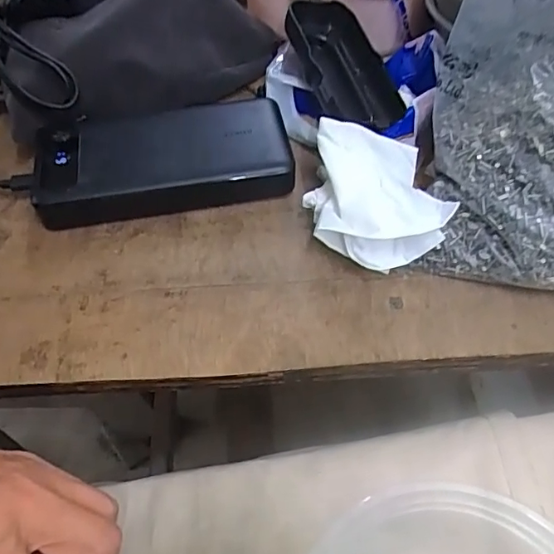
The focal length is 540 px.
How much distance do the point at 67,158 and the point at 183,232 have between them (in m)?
0.083

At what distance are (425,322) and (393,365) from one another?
30 millimetres

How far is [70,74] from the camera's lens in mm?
324

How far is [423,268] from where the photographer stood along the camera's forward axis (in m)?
0.305

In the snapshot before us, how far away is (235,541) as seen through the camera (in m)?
0.247

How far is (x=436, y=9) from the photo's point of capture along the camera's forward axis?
0.375 metres

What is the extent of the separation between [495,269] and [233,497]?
0.180 m

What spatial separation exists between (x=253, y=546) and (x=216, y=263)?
0.485ft

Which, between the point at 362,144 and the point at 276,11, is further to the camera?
the point at 276,11

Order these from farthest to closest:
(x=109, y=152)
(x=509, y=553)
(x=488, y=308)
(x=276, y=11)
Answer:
(x=276, y=11) → (x=109, y=152) → (x=488, y=308) → (x=509, y=553)

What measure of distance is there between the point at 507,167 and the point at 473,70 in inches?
2.30

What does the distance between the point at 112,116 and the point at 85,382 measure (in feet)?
0.554

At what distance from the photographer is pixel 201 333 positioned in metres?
0.282

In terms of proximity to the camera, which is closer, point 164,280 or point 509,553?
point 509,553

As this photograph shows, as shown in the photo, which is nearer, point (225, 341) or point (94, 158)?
point (225, 341)

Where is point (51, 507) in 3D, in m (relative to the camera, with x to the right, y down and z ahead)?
(-0.093, 0.095, 0.221)

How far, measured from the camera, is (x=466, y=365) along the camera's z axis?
0.283 metres

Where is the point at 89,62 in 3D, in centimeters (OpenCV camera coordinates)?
(-11.3, -12.9, 32.3)

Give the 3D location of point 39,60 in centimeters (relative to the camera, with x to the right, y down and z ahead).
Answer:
(-14.3, -13.1, 32.3)

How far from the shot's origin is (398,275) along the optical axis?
30.5 cm

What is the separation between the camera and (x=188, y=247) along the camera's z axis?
316 mm

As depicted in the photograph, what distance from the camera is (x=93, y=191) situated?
30.8 centimetres

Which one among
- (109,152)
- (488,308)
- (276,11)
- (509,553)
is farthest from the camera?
(276,11)
